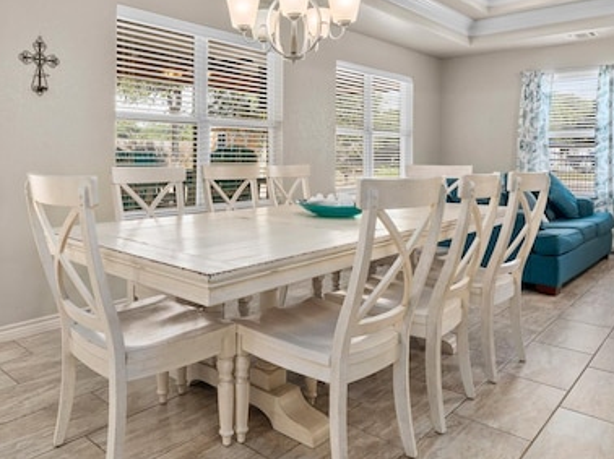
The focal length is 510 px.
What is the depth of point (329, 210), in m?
2.558
